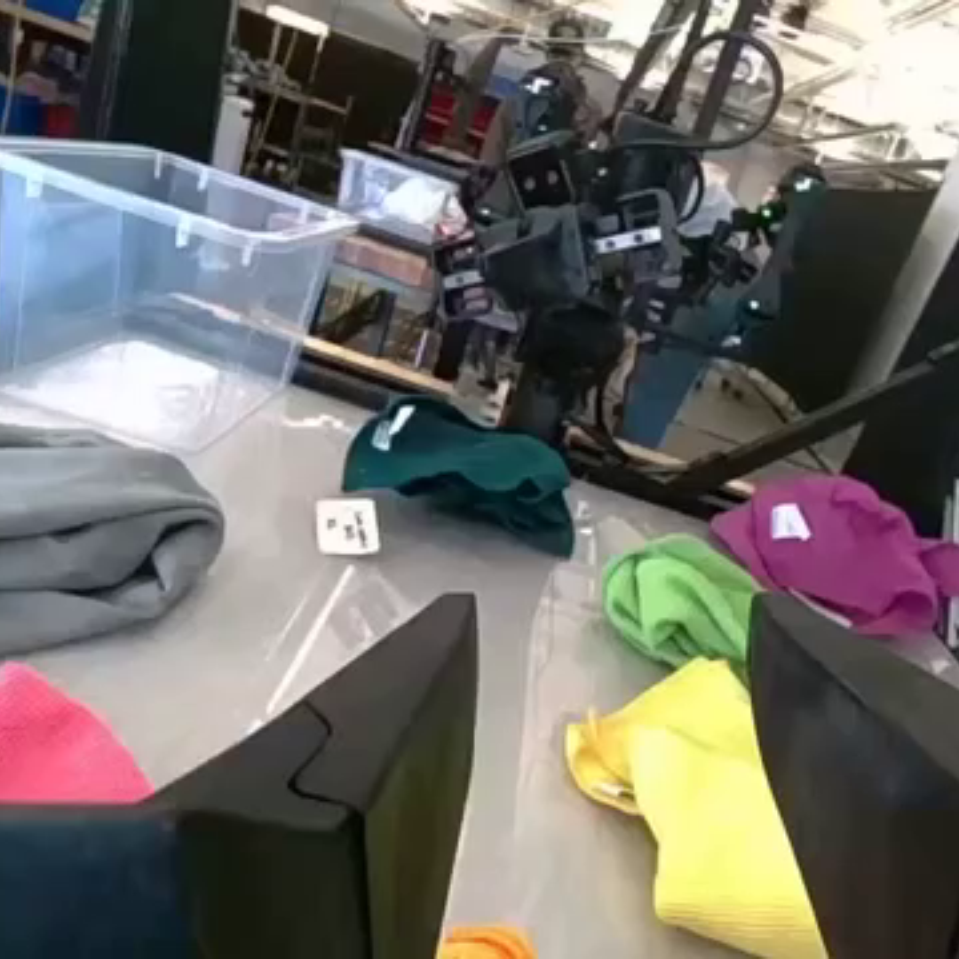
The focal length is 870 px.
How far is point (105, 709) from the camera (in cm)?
32.6
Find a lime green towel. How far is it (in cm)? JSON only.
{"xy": [677, 590], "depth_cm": 48.2}
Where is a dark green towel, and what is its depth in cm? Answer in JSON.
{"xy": [488, 475], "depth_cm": 54.2}
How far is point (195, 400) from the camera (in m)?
0.551
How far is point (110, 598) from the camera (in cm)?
37.2
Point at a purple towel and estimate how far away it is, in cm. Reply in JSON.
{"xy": [824, 542], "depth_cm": 67.2}
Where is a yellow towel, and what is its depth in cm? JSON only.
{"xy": [664, 763], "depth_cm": 36.2}
